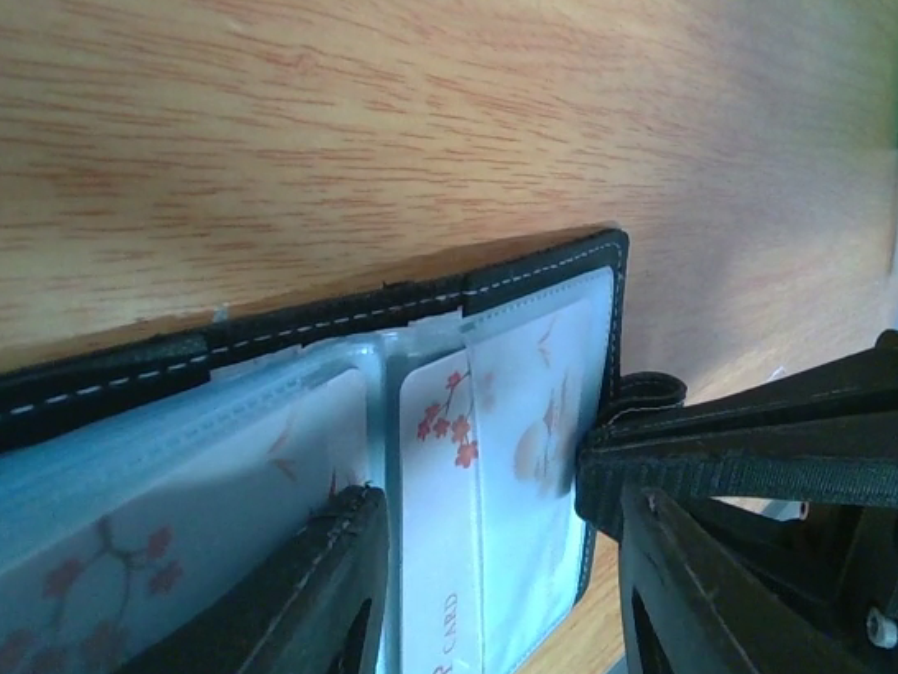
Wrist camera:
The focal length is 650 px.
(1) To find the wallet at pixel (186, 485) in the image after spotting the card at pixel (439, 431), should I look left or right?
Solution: left
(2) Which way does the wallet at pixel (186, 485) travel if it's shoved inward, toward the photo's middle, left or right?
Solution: right
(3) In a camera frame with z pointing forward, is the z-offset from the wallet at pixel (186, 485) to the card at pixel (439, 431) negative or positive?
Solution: positive
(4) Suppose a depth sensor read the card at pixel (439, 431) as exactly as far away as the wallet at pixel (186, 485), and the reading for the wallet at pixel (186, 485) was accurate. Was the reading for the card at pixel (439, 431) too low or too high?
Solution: too low
